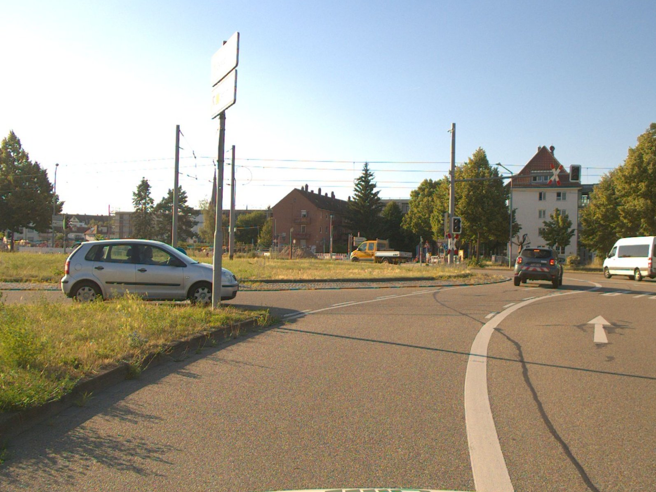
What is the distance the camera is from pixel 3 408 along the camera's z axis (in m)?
5.03

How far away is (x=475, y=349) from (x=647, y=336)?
4.50 m

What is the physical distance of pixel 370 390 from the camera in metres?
6.95

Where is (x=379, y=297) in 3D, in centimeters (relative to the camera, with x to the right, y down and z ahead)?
(150, 142, 1930)

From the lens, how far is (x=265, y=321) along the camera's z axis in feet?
38.8

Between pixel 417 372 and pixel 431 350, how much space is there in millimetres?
1927

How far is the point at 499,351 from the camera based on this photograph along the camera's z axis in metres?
10.3

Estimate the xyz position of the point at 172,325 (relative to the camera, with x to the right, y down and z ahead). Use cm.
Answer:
(-228, 111, 985)

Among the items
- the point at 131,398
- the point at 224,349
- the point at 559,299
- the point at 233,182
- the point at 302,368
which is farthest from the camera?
the point at 233,182

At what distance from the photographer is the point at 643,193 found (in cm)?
5402

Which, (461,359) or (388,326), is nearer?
(461,359)

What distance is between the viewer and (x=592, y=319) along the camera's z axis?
14.7 metres

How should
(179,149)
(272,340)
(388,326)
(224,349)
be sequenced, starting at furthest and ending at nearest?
(179,149) → (388,326) → (272,340) → (224,349)

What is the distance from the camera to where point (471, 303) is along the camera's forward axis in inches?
726

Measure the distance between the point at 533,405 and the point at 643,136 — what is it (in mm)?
56135

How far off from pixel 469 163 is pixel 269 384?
68.7 metres

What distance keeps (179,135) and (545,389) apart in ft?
130

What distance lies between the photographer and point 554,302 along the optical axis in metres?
19.9

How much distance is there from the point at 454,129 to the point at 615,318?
26.5m

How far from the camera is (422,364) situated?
877cm

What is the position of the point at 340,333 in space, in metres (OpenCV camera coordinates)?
(0.22, 1.44, 11.53)

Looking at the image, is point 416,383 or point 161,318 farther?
point 161,318

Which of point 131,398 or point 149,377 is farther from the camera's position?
point 149,377
